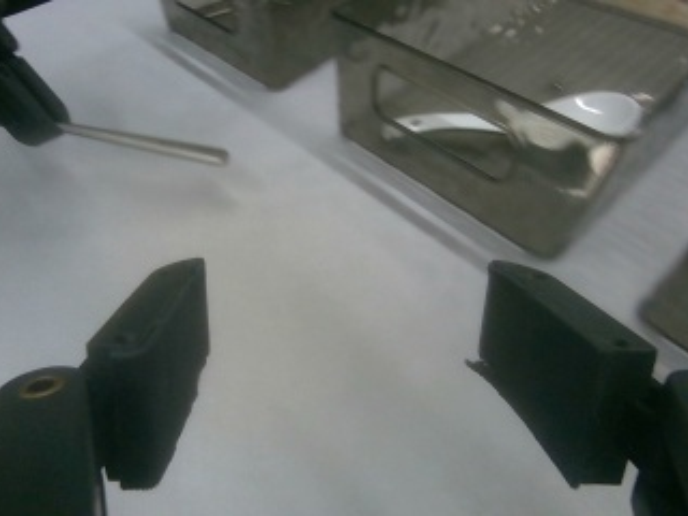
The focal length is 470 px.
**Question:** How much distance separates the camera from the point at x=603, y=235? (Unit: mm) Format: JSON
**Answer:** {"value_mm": 247}

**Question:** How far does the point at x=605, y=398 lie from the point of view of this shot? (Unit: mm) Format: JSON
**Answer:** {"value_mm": 72}

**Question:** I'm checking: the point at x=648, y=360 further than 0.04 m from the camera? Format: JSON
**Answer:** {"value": true}

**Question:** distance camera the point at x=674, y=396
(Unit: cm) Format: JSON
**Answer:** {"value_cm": 6.7}

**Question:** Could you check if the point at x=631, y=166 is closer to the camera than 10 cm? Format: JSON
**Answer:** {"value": false}

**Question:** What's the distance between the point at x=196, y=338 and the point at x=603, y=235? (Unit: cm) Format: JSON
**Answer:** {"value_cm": 22.6}

